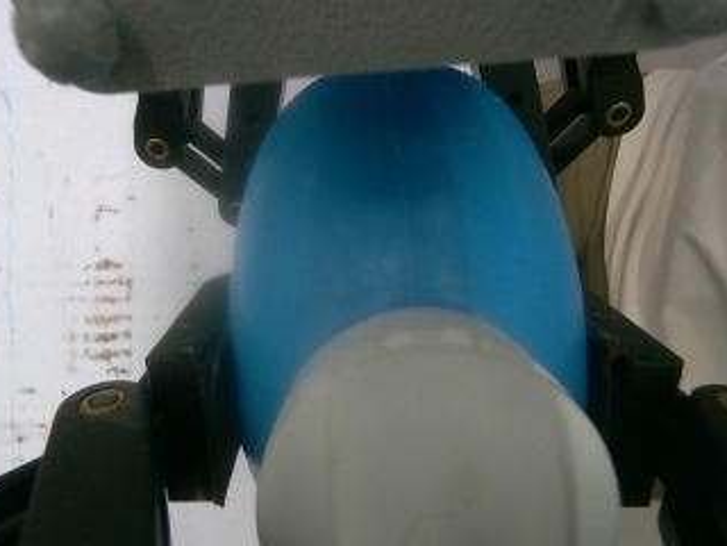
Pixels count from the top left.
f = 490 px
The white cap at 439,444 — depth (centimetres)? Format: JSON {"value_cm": 5.2}
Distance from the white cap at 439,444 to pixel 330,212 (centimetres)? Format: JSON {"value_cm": 3.5}
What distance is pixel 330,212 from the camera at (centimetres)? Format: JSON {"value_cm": 7.1}
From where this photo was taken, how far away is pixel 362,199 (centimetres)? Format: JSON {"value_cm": 7.0}
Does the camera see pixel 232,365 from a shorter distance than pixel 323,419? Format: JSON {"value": false}
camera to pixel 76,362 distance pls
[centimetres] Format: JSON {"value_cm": 30.0}
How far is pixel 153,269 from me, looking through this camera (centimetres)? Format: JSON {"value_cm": 30.0}
